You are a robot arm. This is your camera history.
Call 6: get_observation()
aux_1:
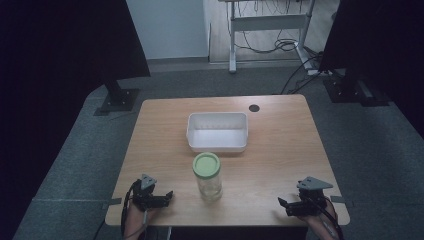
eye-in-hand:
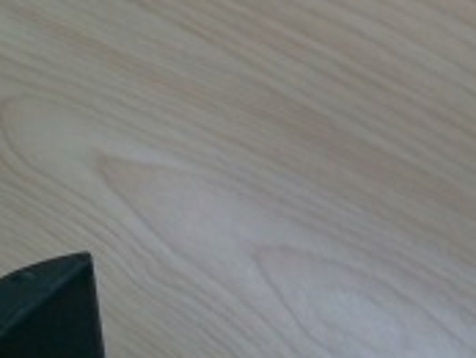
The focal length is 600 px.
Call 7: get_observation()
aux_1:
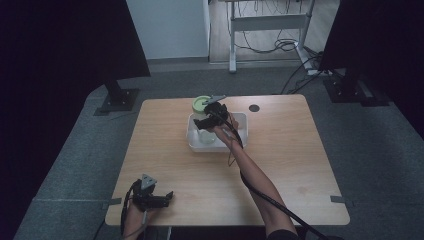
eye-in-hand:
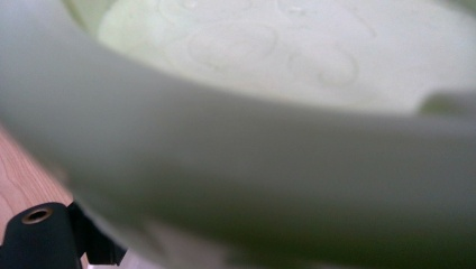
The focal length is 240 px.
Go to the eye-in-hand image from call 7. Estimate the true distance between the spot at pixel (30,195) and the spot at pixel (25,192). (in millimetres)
8

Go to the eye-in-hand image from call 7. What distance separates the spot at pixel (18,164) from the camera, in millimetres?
248

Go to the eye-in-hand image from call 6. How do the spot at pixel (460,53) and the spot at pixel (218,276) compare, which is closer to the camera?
spot at pixel (218,276)

